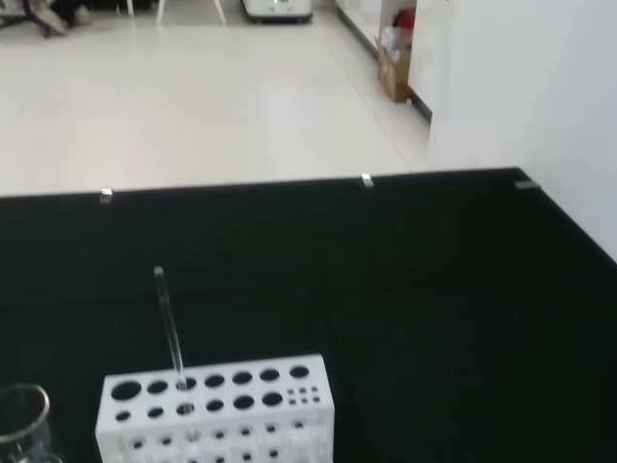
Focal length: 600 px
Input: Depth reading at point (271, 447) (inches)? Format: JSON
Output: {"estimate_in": 24.1}
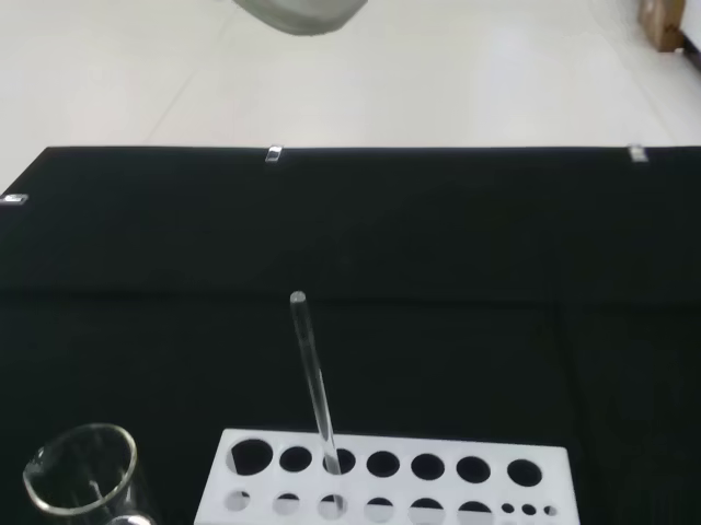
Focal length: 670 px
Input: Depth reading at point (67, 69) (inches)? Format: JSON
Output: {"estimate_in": 114.8}
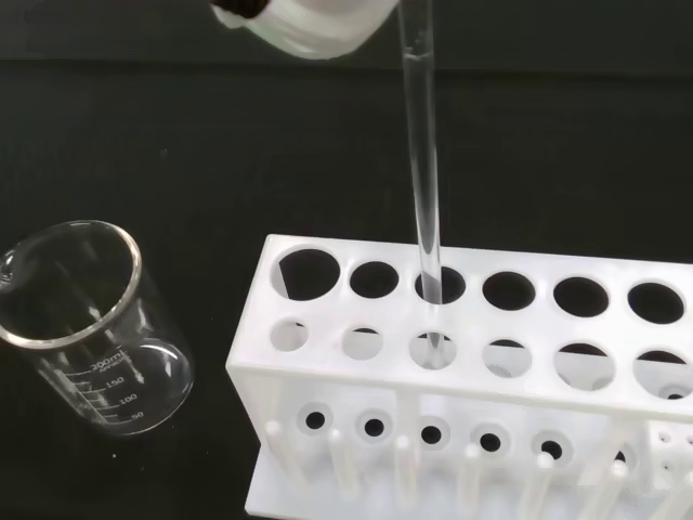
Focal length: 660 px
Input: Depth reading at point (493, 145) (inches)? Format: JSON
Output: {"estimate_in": 17.8}
